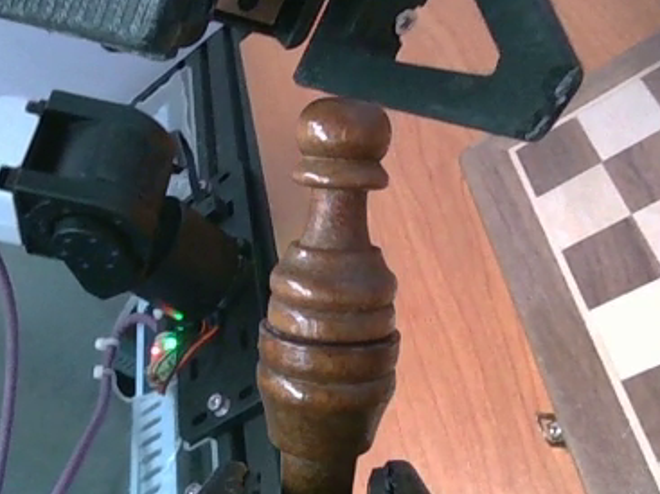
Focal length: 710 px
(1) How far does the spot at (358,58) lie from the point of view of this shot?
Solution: The spot at (358,58) sits about 6 inches away.
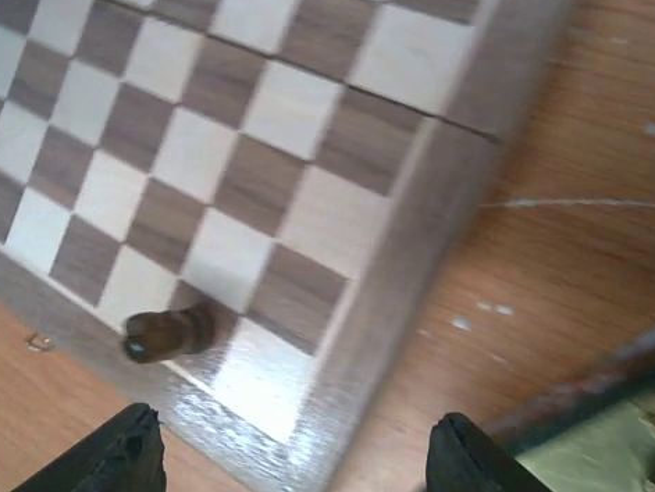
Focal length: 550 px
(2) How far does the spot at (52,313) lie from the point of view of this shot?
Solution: The spot at (52,313) sits about 9 inches away.
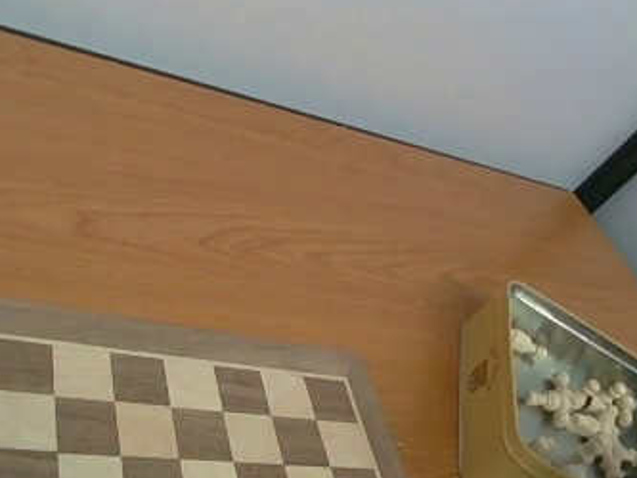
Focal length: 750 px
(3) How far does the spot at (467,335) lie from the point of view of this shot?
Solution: The spot at (467,335) sits about 24 inches away.
